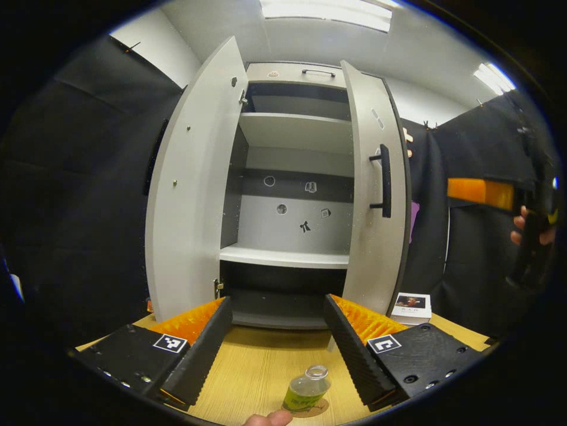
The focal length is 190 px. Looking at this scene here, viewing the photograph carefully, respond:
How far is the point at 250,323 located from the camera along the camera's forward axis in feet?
1.335

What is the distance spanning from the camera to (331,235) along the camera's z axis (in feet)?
2.351

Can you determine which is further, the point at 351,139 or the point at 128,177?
the point at 128,177

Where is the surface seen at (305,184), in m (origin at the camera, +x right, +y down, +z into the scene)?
(0.082, -0.124, 0.707)

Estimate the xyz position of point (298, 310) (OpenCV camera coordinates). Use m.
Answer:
(0.048, 0.337, 0.508)

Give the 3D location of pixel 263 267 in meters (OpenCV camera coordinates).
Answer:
(-0.074, 0.227, 0.662)

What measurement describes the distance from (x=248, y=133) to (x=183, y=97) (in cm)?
42.1

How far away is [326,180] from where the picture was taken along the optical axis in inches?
27.94

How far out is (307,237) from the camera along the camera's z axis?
0.713m

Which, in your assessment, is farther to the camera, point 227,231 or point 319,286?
point 319,286

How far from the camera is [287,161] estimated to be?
70.4 centimetres

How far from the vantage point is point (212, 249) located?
1.245ft

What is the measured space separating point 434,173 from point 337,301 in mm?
1365

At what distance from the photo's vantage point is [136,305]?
0.670 metres

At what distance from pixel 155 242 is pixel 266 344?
1.703 feet

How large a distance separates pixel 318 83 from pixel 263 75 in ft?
0.619

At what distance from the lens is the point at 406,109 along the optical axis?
1.394m

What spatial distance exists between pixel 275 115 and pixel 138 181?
0.806 m

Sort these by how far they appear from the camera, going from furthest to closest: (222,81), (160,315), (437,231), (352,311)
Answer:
(437,231)
(222,81)
(160,315)
(352,311)

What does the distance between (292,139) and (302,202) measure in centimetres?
26.5

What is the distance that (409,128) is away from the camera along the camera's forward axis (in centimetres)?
104.6

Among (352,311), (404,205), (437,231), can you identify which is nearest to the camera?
(352,311)
